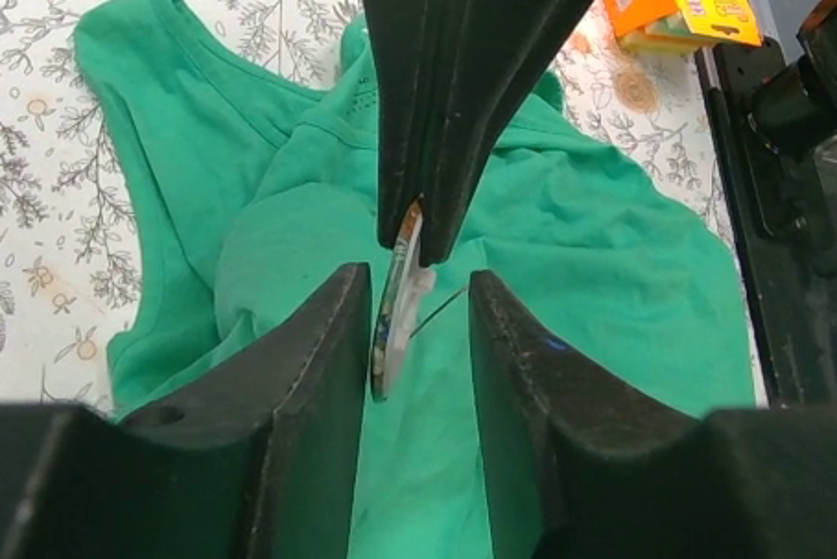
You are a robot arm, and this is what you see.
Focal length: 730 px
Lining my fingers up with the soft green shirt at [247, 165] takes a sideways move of 0.097 m left.
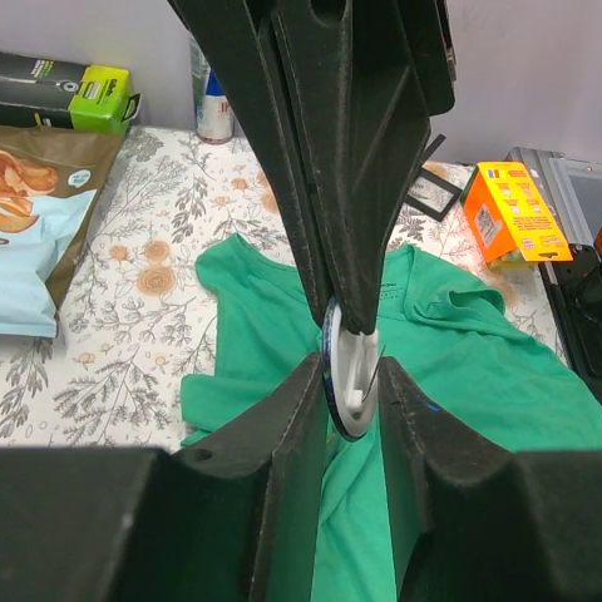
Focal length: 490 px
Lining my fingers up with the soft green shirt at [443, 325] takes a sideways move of 0.097 m right.
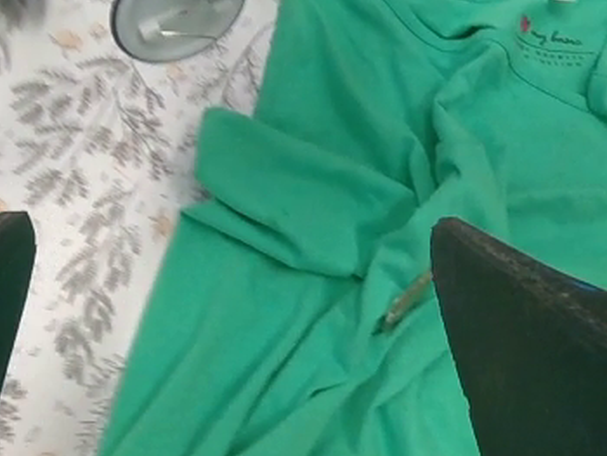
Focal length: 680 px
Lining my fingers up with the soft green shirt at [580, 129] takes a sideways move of 0.217 m right.
